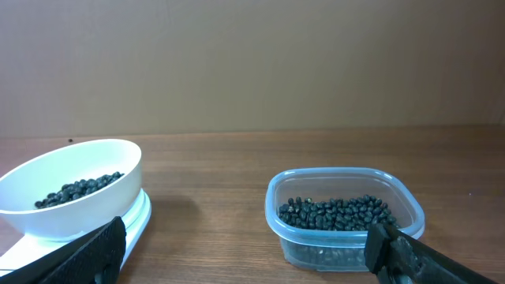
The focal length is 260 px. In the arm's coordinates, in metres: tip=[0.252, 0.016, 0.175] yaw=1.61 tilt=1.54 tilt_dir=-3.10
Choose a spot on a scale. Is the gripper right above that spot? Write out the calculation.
Scale: at (32, 248)
Spot straight below the gripper: below the image
Error right in the image ≈ -0.281 m
Error up in the image ≈ 0.149 m
Image right, in the arm's axes = (cos(yaw), sin(yaw)) = (cos(1.61), sin(1.61)) = (-0.039, 0.999)
Image up, in the arm's axes = (-sin(yaw), cos(yaw)) = (-0.999, -0.039)
Move = error right · image right + error up · image up = -0.281 · (-0.039, 0.999) + 0.149 · (-0.999, -0.039) = (-0.138, -0.287) m
Target = tip + move = (0.252, 0.016) + (-0.138, -0.287) = (0.114, -0.271) m
Length of the move = √((-0.138)² + (-0.287)²) = 0.318 m
Lined up (within 0.02 m)? 0.318 ≥ 0.02, so no
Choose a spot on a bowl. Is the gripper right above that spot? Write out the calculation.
Bowl: at (88, 160)
Spot straight below the gripper: below the image
Error right in the image ≈ -0.262 m
Error up in the image ≈ 0.268 m
Image right, in the arm's axes = (cos(yaw), sin(yaw)) = (cos(1.61), sin(1.61)) = (-0.039, 0.999)
Image up, in the arm's axes = (-sin(yaw), cos(yaw)) = (-0.999, -0.039)
Move = error right · image right + error up · image up = -0.262 · (-0.039, 0.999) + 0.268 · (-0.999, -0.039) = (-0.258, -0.272) m
Target = tip + move = (0.252, 0.016) + (-0.258, -0.272) = (-0.006, -0.256) m
Length of the move = √((-0.258)² + (-0.272)²) = 0.375 m
Lined up (within 0.02 m)? 0.375 ≥ 0.02, so no
